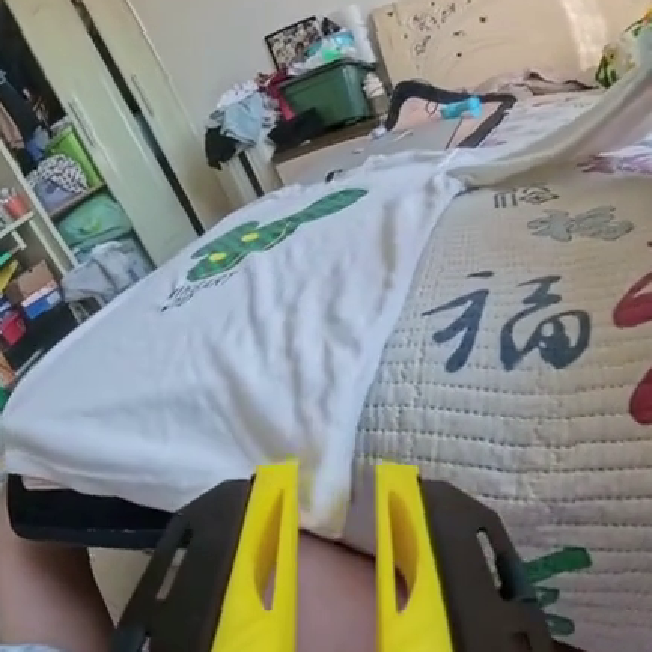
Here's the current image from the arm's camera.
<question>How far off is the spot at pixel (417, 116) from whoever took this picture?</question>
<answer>1904 millimetres</answer>
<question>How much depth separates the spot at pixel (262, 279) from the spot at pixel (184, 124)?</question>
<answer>2702 millimetres</answer>
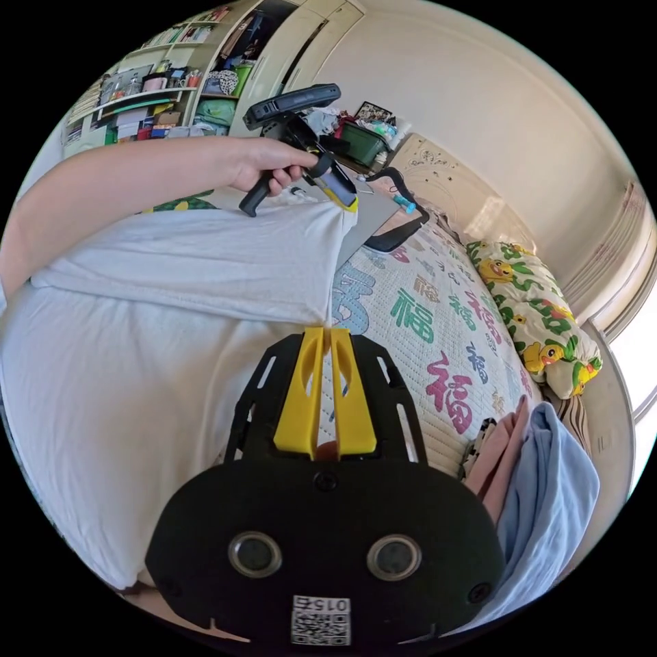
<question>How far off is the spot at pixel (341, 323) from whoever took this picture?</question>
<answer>260 millimetres</answer>
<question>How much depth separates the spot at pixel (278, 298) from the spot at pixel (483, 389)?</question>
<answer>117 millimetres</answer>
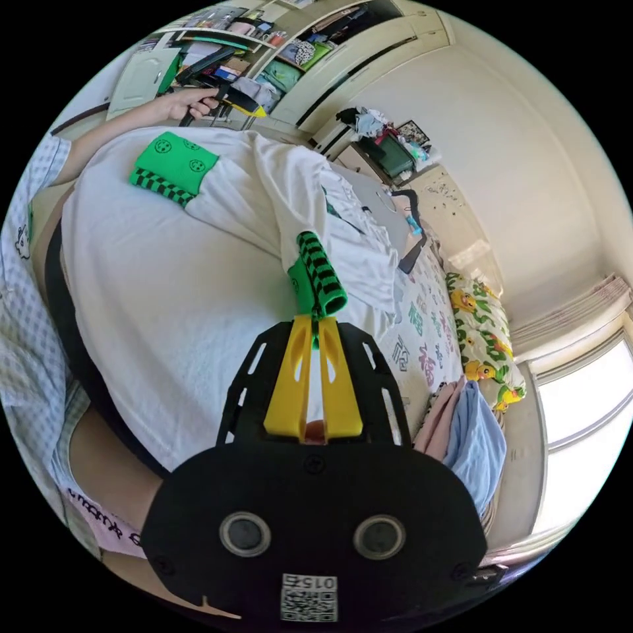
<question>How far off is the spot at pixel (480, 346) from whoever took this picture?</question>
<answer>981 millimetres</answer>
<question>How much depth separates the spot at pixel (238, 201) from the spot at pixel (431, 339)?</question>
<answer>409 millimetres</answer>
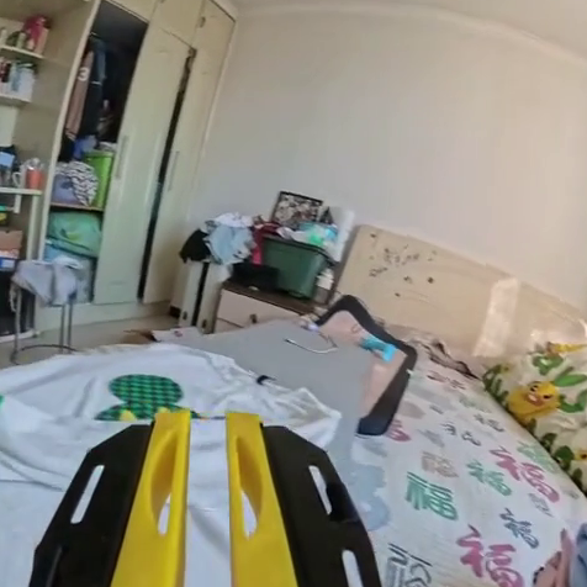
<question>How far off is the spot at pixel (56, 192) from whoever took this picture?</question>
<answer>2141 millimetres</answer>
